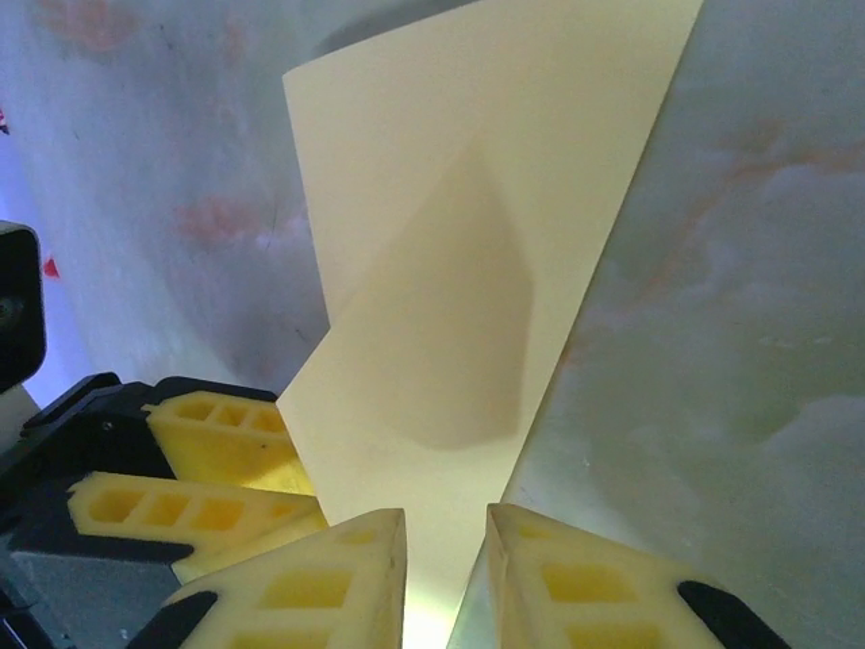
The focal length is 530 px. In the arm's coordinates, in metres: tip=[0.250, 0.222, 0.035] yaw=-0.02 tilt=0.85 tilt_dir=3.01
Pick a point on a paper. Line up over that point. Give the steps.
Paper: pixel (410, 409)
Where the gripper would land: (531, 475)
Gap right in the picture: about -0.036 m
Gap up in the picture: about 0.002 m
Picture right, in the arm's axes = (cos(yaw), sin(yaw)) = (cos(-0.02), sin(-0.02)) = (1.000, -0.020)
Picture up, in the arm's axes = (-sin(yaw), cos(yaw)) = (0.020, 1.000)
Move = gap right * picture right + gap up * picture up = -0.036 * (1.000, -0.020) + 0.002 * (0.020, 1.000) = (-0.036, 0.003) m
New position = tip + move = (0.250, 0.222) + (-0.036, 0.003) = (0.214, 0.225) m
Length of the move = sqrt((-0.036)^2 + 0.003^2) = 0.036 m
Lined up before moving (within 0.02 m)? 0.036 >= 0.02, so no
